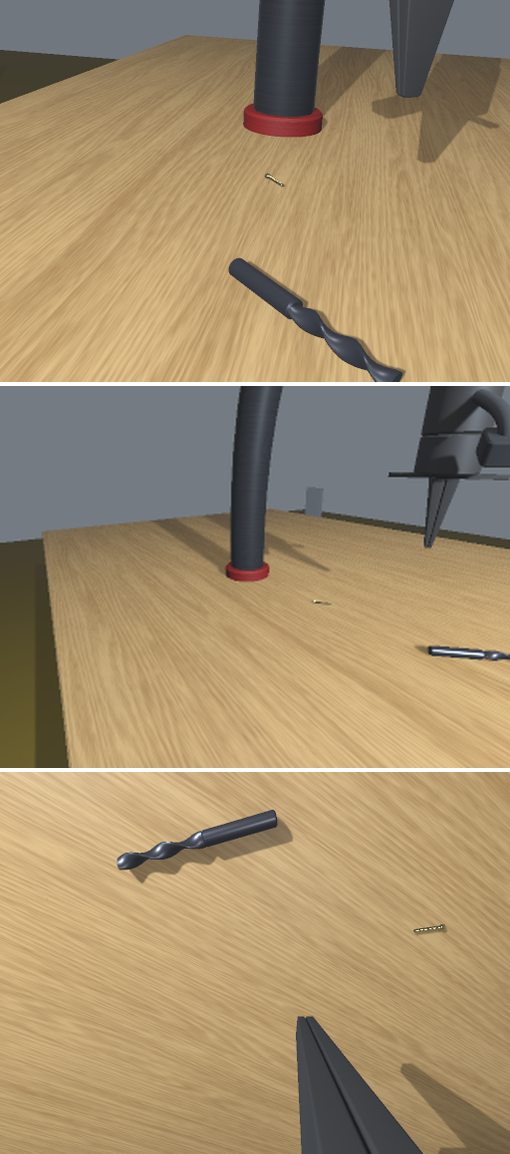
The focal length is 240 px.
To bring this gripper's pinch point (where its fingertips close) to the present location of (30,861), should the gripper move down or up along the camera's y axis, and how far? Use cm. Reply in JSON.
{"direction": "up", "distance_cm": 11.4}

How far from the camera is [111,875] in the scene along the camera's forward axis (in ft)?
0.64

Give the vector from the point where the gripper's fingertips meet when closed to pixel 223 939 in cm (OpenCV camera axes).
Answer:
(-5.6, -5.5, 8.6)

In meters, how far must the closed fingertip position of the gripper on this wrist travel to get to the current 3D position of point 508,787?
0.23

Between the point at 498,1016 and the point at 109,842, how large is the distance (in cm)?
41.5

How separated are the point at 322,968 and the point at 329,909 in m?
0.06

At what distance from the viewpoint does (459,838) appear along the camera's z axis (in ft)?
0.63

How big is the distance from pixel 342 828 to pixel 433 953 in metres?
0.15

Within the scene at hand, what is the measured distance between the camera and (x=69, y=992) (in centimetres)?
23.8

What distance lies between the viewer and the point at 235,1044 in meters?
0.27

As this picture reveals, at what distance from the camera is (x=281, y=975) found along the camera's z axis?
9.33 inches

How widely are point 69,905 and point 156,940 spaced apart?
0.247 feet

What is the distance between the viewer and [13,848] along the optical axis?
0.19 m

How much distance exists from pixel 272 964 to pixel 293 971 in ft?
0.07

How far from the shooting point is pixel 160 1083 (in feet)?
0.95

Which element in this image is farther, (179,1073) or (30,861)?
(179,1073)

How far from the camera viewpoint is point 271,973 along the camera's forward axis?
236 mm

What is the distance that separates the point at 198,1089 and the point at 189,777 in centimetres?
31.2

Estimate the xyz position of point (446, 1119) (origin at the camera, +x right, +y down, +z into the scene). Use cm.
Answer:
(26.4, 21.6, 33.3)

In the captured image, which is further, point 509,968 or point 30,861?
point 509,968

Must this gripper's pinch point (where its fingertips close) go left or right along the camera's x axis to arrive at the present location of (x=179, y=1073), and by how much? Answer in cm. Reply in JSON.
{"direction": "left", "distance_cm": 11.7}

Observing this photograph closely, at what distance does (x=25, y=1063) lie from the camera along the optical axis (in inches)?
10.72

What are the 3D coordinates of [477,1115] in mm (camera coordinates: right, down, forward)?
(305, 209, 332)

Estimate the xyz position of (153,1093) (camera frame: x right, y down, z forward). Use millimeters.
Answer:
(-124, 161, 297)
